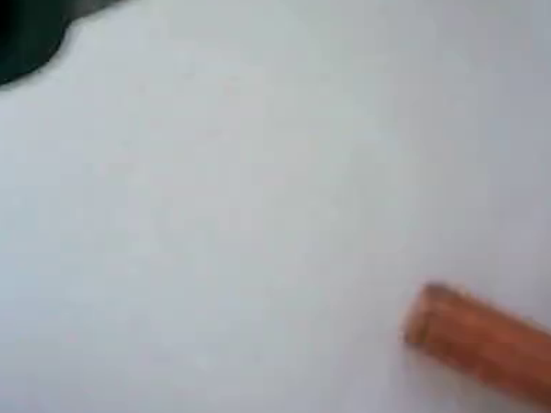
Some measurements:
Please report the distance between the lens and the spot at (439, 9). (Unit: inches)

Approx. 6.4 inches.

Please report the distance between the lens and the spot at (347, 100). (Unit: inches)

Approx. 6.7 inches.

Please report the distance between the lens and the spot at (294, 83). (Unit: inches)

Approx. 6.6 inches.

